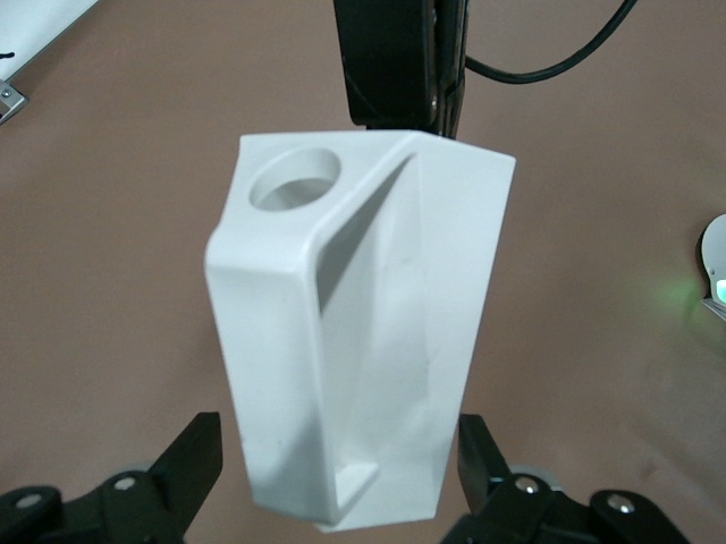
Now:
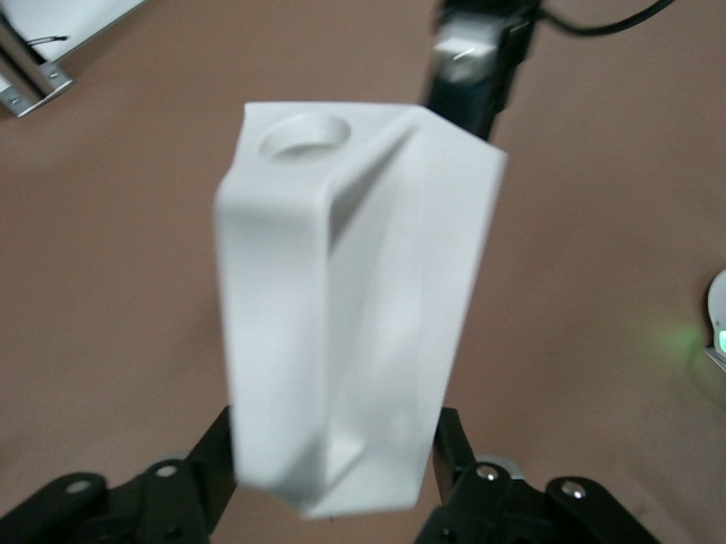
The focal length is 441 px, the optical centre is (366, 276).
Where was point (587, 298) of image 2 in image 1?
[575, 261]
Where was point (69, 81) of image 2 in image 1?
[23, 98]
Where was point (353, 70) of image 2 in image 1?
[312, 55]
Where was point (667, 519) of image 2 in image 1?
[677, 475]
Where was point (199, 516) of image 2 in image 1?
on the gripper
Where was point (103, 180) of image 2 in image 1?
[70, 196]
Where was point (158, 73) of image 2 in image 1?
[113, 80]
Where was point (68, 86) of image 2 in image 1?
[22, 104]
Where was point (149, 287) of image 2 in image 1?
[128, 297]
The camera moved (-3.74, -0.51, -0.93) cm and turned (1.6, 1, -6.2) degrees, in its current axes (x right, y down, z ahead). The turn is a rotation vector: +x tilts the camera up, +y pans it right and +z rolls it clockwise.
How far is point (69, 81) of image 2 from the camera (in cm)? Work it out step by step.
In image 1: (23, 98)
Lens distortion: small
Corrected for the turn = (23, 98) rotated by (-1.6, -1, 6.2) degrees = (35, 74)
Parallax in x = 35 - 69 = -34 px
Pixels from centre = 35 - 366 = -331 px
Depth = (focal length · move right - pixels from centre · move ahead) / parallax = (441 · (-3.74) - (-331) · (-0.93)) / (-34) = (-1649.34 - 307.83) / (-34) = -1957.17 / (-34) = 57.6 cm
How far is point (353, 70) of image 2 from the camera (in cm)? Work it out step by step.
In image 1: (312, 55)
Lens distortion: small
Corrected for the turn = (312, 55) rotated by (-1.6, -1, 6.2) degrees = (328, 65)
Parallax in x = 328 - 353 = -25 px
Pixels from centre = 328 - 366 = -38 px
Depth = (focal length · move right - pixels from centre · move ahead) / parallax = (441 · (-3.74) - (-38) · (-0.93)) / (-25) = (-1649.34 - 35.34) / (-25) = -1684.68 / (-25) = 67.4 cm
